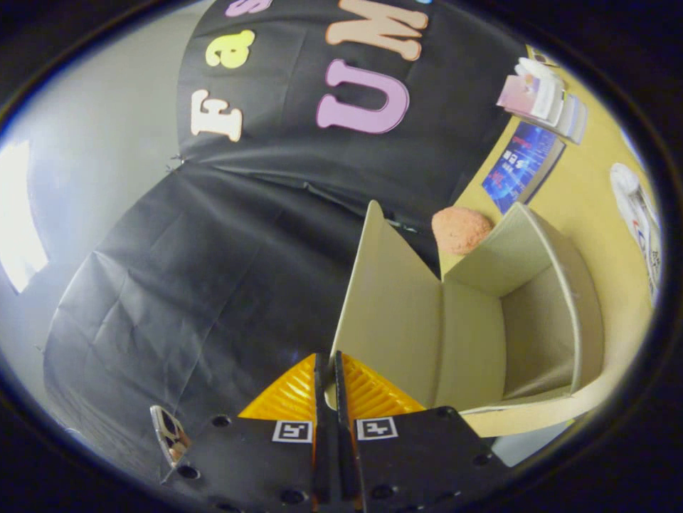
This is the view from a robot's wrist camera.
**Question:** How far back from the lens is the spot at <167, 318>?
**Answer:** 56.8 cm

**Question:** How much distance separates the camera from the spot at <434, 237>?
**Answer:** 105.6 cm

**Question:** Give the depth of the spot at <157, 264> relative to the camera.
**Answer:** 66.1 cm

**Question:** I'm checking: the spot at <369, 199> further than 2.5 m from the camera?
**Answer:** no

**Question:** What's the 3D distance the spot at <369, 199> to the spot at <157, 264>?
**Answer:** 92.8 cm

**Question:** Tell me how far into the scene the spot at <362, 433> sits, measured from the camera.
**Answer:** 5.6 cm

